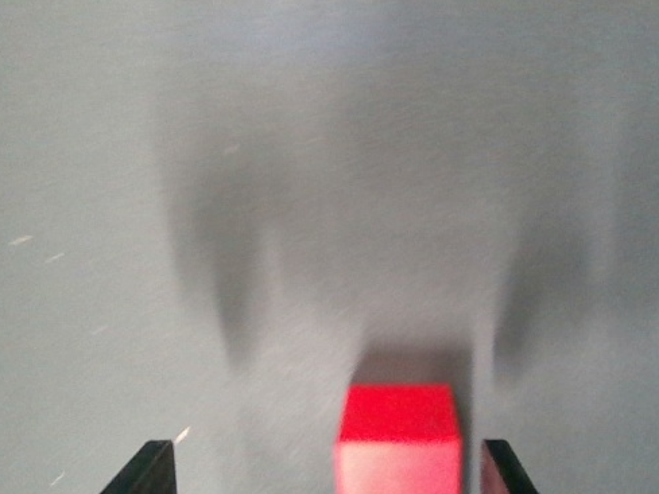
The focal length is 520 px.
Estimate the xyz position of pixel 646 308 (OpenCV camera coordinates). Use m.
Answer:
(0.100, 0.020, 0.159)

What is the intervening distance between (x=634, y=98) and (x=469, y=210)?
55 millimetres

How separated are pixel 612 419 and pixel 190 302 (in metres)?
0.149

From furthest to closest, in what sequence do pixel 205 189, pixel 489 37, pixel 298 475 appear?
1. pixel 298 475
2. pixel 205 189
3. pixel 489 37

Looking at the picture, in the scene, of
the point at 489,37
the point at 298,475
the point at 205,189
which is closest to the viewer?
the point at 489,37

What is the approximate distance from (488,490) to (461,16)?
0.131 meters

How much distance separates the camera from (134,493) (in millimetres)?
123

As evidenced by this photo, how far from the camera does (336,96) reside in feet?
0.519

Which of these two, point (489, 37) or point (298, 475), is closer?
point (489, 37)

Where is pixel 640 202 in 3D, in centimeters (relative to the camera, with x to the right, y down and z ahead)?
(9.3, -1.3, 15.2)

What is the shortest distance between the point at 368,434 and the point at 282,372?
44 millimetres

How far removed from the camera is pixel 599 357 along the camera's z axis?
0.165m

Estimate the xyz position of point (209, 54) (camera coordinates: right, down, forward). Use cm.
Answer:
(-3.6, -5.7, 16.0)

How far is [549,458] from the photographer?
0.175 m

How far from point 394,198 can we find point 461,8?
0.186 ft

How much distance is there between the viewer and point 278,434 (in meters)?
0.188

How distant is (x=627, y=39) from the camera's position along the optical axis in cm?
14.3

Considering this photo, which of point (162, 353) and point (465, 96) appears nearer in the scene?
point (465, 96)

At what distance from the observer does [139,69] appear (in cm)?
16.4

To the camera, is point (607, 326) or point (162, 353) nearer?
point (607, 326)

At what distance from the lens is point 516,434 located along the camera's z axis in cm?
17.5

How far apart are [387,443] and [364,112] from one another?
97 mm

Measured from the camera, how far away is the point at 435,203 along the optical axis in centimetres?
16.1
